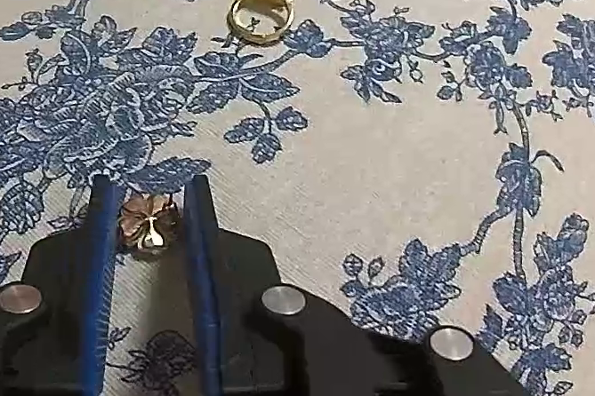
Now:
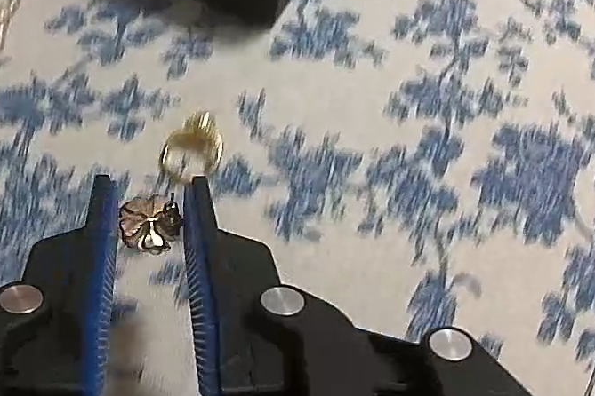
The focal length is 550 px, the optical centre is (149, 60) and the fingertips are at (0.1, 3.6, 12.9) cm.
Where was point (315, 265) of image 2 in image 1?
[398, 129]
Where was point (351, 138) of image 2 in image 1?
[422, 11]
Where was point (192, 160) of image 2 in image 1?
[262, 20]
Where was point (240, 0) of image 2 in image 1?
out of view
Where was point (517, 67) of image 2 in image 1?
out of view
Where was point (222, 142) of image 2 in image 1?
[292, 5]
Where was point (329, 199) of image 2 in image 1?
[406, 64]
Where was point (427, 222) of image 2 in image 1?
[504, 95]
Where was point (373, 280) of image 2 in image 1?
[459, 145]
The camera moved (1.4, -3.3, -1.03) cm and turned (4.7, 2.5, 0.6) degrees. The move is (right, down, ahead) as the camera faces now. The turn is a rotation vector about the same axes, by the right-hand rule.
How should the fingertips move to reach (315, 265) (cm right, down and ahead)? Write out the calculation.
In image 1: (398, 129)
Lens distortion: too large to triangulate
Depth by eye ≈ 15.6 cm
Right of the camera ≈ 5.1 cm
Down from the camera ≈ 6.4 cm
From the fingertips = (right, down, depth) - fingertips = (5.1, 6.4, 15.6) - (0.1, 3.6, 12.9) = (5.0, 2.8, 2.7) cm
Would the fingertips close on that exact spot? no
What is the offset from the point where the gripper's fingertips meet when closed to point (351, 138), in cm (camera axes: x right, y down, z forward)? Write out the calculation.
In image 1: (422, 11)
Lens distortion: too large to triangulate
Depth by eye ≈ 19.3 cm
Right of the camera ≈ 7.5 cm
Down from the camera ≈ 2.9 cm
From the fingertips = (right, down, depth) - fingertips = (7.5, 2.9, 19.3) - (0.1, 3.6, 12.9) = (7.4, -0.7, 6.4) cm
Would the fingertips close on that exact spot? no
